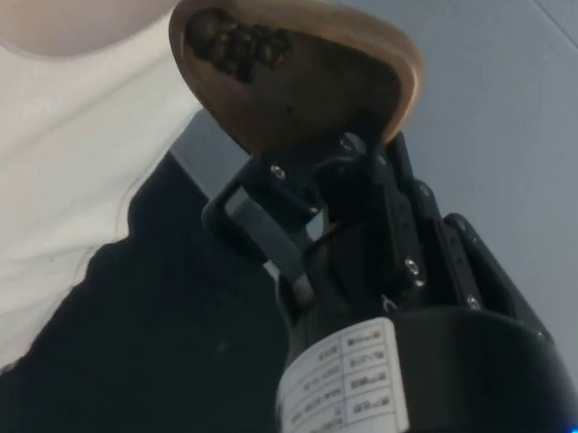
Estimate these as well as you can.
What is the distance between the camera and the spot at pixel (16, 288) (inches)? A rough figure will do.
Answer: 26
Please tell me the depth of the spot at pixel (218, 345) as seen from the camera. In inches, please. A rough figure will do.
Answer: 43
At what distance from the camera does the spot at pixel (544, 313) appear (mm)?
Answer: 949
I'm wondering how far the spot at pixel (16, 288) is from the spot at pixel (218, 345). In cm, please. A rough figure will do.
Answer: 48
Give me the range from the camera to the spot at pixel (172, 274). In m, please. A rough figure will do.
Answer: 1.06
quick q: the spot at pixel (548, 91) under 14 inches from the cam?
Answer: No.
